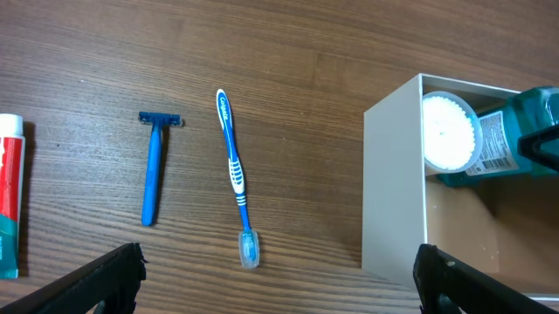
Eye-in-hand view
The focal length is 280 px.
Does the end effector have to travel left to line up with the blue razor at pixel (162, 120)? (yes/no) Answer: Yes
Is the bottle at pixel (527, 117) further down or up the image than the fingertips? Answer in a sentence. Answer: The bottle at pixel (527, 117) is further up in the image.
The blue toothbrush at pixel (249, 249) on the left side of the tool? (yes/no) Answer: Yes
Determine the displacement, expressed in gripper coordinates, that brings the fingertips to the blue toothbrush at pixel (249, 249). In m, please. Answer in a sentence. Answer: It's 0.029 meters left, 0.125 meters down and 0.134 meters forward.
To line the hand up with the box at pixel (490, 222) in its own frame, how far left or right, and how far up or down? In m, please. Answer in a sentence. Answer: To line the gripper up with the box at pixel (490, 222) in its own frame, it should move 0.265 meters right and 0.156 meters down.
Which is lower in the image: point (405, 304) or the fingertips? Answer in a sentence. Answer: Point (405, 304) is lower in the image.
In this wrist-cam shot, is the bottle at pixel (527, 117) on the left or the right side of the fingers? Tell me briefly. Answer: Right.
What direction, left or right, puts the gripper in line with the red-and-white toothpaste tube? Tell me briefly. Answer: Confirmed: left.
